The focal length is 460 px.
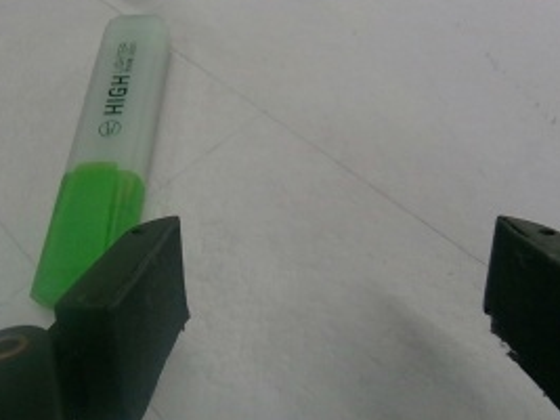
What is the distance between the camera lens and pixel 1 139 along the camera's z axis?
0.551 ft

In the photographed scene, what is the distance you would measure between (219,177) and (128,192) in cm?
3.1

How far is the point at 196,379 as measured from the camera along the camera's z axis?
4.73 inches

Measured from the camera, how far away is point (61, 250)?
0.13 m

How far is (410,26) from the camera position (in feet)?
0.65

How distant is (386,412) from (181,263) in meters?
0.07

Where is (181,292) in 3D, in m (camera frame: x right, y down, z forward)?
(-0.020, 0.017, 0.095)

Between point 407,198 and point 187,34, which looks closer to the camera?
point 407,198

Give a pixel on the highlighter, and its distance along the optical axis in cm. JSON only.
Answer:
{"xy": [108, 158], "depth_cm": 14.2}

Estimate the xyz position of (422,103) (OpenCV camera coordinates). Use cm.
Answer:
(5.5, -4.0, 17.3)

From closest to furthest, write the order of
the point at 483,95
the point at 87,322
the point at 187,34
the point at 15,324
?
the point at 87,322, the point at 15,324, the point at 483,95, the point at 187,34

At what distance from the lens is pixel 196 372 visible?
121mm

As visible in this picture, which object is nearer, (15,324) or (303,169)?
(15,324)

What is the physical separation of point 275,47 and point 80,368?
15.7 centimetres

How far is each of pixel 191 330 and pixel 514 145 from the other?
0.419 ft

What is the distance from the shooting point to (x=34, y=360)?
2.40 inches

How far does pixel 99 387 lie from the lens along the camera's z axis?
0.07 metres

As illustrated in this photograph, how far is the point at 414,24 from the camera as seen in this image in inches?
7.88
